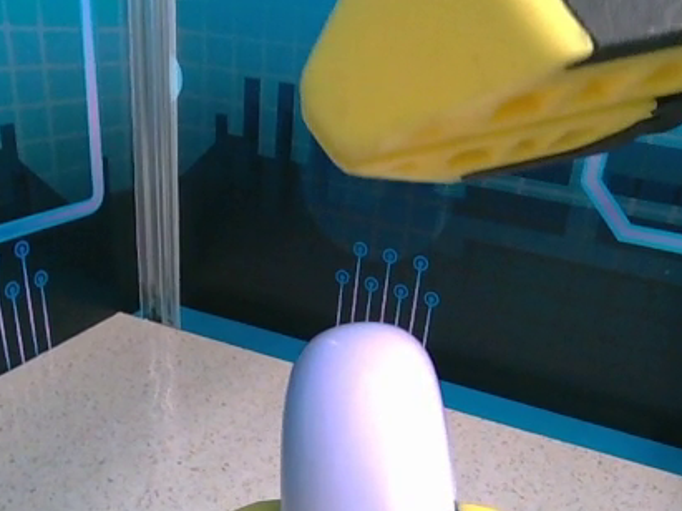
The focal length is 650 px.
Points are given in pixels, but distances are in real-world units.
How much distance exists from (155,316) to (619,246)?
581 millimetres

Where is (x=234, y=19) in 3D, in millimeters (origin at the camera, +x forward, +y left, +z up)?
(730, 115, 257)

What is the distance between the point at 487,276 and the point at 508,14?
62.9 centimetres

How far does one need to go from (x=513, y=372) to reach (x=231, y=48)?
1.573 feet

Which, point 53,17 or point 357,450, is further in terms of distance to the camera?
point 53,17

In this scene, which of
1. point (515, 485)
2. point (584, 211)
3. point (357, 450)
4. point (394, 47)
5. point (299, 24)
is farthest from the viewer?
point (299, 24)

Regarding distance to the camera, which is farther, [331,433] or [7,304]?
[7,304]

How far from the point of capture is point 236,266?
32.66 inches

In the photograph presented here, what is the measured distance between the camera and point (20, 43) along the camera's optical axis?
632mm

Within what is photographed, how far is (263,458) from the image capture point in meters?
0.579

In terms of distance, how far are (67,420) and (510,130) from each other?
0.608 meters

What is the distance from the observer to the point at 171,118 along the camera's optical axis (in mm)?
791

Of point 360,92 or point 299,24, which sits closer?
point 360,92

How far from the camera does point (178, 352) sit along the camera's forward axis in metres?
0.747

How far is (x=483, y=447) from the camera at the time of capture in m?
0.619

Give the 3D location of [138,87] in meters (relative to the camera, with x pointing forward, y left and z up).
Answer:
(0.772, 0.234, 0.194)

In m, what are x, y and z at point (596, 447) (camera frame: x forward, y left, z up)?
(0.646, -0.265, -0.199)

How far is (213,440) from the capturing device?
1.960 feet

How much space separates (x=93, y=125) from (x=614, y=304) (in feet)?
1.936

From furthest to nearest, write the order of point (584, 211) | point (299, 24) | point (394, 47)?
point (299, 24)
point (584, 211)
point (394, 47)

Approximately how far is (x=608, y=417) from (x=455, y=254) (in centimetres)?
24.2

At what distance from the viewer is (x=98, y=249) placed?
0.776 m

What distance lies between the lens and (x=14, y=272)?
0.670 m
